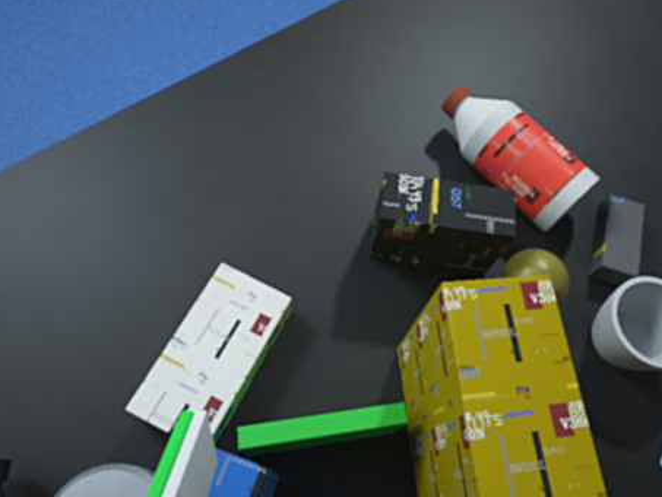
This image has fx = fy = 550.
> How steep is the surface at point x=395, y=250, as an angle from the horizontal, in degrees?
~90°.
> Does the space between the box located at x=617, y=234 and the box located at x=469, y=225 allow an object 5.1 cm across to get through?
Yes.
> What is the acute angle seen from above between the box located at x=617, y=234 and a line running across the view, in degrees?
~72°.
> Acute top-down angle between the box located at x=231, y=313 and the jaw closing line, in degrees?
~65°.
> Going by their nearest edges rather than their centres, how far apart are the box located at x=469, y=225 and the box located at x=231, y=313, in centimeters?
~8.3 cm.
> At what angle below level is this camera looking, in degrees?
~67°.
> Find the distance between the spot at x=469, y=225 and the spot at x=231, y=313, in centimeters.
~19.8 cm.
